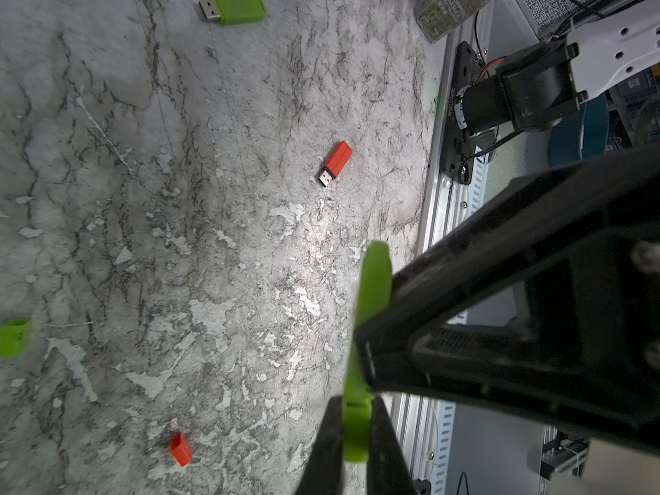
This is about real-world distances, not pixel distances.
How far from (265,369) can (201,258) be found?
0.11m

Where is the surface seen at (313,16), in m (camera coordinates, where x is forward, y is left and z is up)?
(0.288, 0.016, 0.220)

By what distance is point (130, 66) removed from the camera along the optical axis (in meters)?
0.21

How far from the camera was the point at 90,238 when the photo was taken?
0.20 meters

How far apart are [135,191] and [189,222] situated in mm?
39

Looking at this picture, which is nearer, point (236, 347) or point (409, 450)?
point (236, 347)

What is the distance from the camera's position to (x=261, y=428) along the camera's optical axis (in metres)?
0.26

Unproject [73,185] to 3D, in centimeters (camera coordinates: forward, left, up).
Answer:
(19.4, 16.7, 3.8)

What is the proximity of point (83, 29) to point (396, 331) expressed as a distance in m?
0.27

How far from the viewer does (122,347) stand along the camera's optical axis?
8.11 inches

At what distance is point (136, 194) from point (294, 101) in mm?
158

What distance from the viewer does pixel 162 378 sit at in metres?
0.22

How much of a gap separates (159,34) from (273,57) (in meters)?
0.09

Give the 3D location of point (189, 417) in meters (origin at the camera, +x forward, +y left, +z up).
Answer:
(0.227, 0.111, -0.127)

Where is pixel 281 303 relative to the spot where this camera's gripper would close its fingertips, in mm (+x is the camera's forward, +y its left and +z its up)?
(173, 52, 2)

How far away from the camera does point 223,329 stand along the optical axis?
24.0 cm

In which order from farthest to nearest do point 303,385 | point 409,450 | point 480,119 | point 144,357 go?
point 480,119, point 409,450, point 303,385, point 144,357

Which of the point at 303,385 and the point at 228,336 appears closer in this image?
the point at 228,336

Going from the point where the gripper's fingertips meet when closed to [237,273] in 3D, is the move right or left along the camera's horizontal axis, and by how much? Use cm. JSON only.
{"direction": "left", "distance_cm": 8.6}

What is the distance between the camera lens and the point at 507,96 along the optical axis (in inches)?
13.07

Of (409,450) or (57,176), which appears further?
(409,450)

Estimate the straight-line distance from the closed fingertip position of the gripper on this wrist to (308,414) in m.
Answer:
0.22

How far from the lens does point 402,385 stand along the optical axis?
0.224 feet

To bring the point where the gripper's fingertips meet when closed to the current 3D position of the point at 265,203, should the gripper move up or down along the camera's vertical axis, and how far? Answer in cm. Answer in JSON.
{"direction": "up", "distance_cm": 8.9}

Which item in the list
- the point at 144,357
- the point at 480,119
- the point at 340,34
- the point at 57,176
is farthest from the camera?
the point at 480,119

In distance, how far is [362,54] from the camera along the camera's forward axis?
32.1 centimetres

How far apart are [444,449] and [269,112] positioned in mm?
471
